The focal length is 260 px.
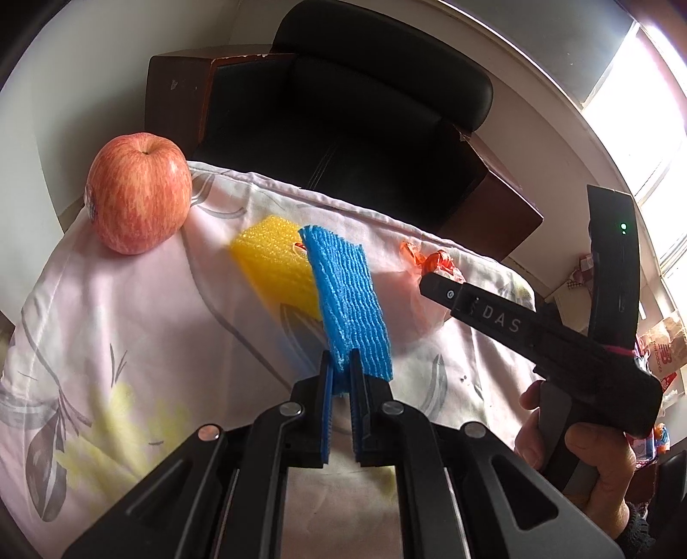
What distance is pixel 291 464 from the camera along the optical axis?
0.07 metres

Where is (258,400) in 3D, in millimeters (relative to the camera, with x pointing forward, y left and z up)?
(131, 45, -59)

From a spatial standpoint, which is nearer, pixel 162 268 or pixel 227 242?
pixel 162 268

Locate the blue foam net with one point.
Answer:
[347, 301]

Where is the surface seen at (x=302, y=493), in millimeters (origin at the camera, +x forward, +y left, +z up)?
(110, 21, -108)

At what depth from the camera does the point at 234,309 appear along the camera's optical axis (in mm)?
152

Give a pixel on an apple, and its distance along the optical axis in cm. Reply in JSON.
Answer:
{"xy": [140, 198], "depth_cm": 11.1}

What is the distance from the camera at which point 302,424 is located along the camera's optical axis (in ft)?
0.25

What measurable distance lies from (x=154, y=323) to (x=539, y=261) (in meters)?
1.79

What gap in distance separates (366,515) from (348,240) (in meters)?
0.20

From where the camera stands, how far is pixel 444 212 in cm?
49.8

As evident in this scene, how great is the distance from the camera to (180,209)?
5.59 inches

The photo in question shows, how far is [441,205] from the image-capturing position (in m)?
0.52

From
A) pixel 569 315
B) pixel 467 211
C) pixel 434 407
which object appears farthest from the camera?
pixel 569 315

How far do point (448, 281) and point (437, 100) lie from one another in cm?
86.0

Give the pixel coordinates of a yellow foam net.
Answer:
[275,267]

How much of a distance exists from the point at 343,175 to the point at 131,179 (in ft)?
1.58

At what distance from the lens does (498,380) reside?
208 mm

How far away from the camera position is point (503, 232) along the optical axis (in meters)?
0.47

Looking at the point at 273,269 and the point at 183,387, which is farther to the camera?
the point at 273,269
